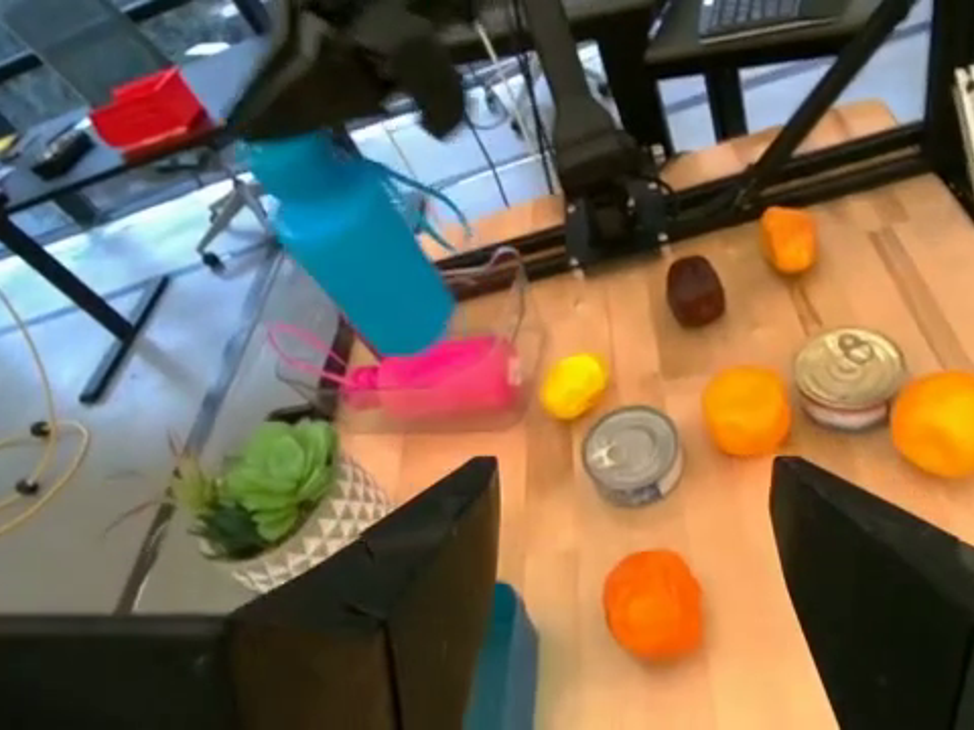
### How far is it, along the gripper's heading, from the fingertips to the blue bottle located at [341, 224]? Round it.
30 cm from the fingertips.

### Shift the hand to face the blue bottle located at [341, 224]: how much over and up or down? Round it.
That's 14 cm to the left and 0 cm up.

